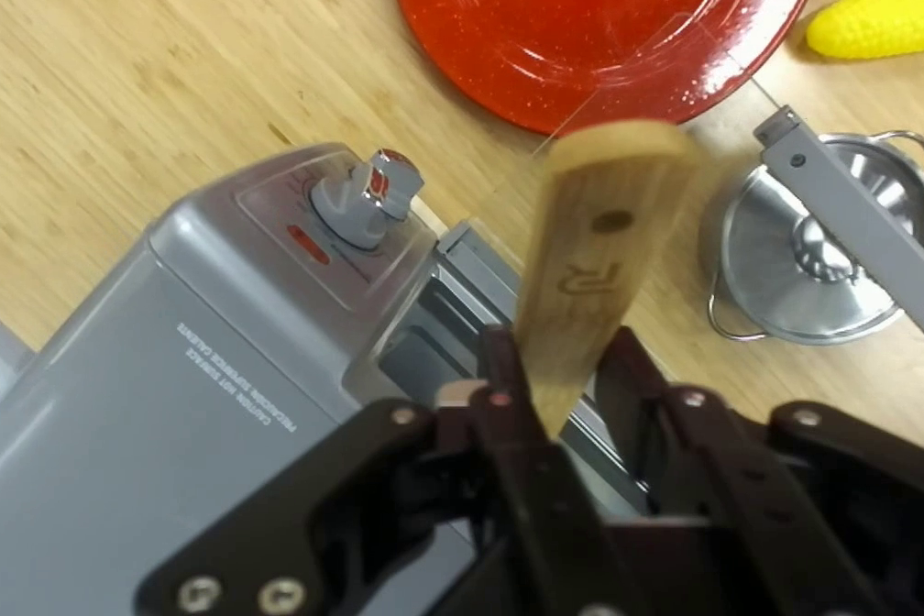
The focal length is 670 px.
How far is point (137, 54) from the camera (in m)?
0.447
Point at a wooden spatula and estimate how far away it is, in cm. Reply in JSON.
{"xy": [621, 165], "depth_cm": 11.9}
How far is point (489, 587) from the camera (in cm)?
8.4
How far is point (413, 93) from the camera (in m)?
0.443
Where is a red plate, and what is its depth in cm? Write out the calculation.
Position in the image: (650, 30)
Edges: (422, 44), (777, 44)
Size in pixels = 777 - 422 = 355 px
True size ≈ 21.3 cm
Distance from the camera = focal length × true size / size in pixels = 670 × 21.3 / 355 = 40.2 cm
